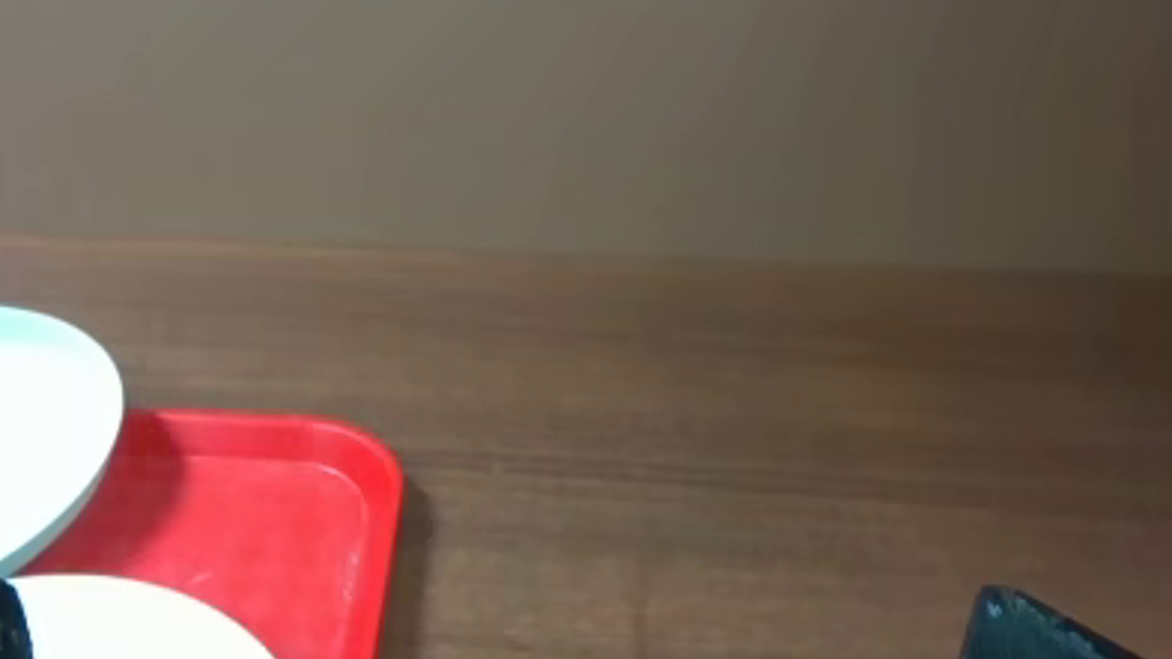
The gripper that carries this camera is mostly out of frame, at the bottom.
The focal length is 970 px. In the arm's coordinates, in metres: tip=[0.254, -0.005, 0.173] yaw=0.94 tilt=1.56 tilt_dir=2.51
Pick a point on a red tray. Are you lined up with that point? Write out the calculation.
Red tray: pixel (237, 511)
Going straight down, the gripper lands: below the image
Offset right in the image: about -0.096 m
Offset up in the image: about 0.235 m
Image right, in the arm's axes = (cos(yaw), sin(yaw)) = (cos(0.94), sin(0.94)) = (0.590, 0.808)
Image up, in the arm's axes = (-sin(yaw), cos(yaw)) = (-0.808, 0.590)
Move = offset right * image right + offset up * image up = -0.096 * (0.590, 0.808) + 0.235 * (-0.808, 0.590) = (-0.247, 0.061) m
Target = tip + move = (0.254, -0.005) + (-0.247, 0.061) = (0.007, 0.056) m
Length of the move = sqrt((-0.247)^2 + 0.061^2) = 0.254 m
Lined up (within 0.02 m)? 0.254 >= 0.02, so no
